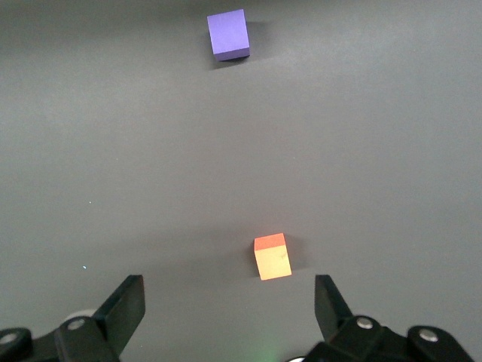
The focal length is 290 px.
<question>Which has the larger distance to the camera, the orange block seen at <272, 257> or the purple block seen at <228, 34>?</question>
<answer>That's the orange block.</answer>
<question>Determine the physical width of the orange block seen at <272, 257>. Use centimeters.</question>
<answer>Probably around 6.3cm.</answer>
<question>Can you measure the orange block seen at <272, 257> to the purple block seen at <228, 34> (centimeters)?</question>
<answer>approx 40.4cm</answer>
